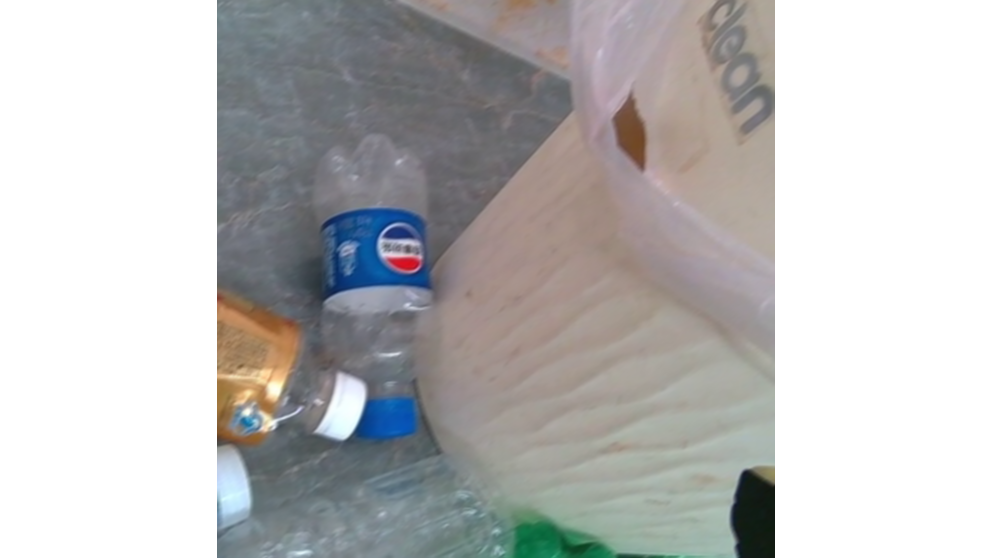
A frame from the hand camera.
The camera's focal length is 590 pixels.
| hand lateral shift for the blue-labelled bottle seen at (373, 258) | Left 3.4 centimeters |
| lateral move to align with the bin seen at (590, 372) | Right 5.5 centimeters |
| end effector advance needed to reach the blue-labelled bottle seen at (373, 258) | 19.8 centimeters |
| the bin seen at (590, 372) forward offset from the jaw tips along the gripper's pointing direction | 11.2 centimeters |
